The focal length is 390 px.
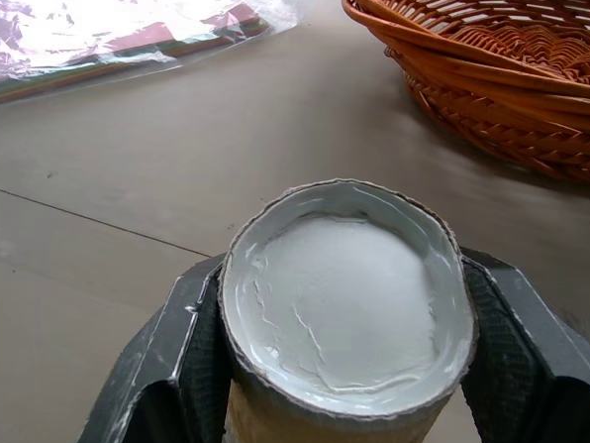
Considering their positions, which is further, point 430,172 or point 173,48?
point 173,48

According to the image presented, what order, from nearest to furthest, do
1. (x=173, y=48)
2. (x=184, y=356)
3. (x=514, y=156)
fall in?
(x=184, y=356), (x=514, y=156), (x=173, y=48)

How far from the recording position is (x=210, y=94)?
25.3cm

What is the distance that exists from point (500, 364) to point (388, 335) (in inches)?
0.77

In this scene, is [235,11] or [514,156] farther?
[235,11]

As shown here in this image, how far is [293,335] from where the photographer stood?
7.2 cm

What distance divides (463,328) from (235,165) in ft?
0.513

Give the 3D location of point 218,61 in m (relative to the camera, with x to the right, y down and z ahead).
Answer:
(-0.055, -0.114, 0.278)

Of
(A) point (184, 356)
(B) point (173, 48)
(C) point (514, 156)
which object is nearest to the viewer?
(A) point (184, 356)

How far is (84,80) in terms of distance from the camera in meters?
0.252

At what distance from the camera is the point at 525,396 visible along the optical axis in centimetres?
6.2

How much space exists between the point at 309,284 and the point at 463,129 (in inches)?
6.53

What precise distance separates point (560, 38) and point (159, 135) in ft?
0.986

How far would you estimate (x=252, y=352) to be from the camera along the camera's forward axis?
7.0 centimetres

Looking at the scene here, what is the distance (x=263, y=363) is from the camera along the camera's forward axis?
0.226 ft

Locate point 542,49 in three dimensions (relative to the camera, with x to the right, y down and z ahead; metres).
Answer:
(0.185, -0.128, 0.285)

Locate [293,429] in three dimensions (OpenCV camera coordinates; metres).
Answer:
(0.000, 0.037, 0.070)

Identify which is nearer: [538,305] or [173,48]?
[538,305]

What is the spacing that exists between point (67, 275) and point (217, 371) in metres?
0.114

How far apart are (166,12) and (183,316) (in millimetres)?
297

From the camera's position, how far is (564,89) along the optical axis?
0.446ft

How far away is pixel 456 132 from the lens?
8.34 inches

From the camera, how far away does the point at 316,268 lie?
0.080m
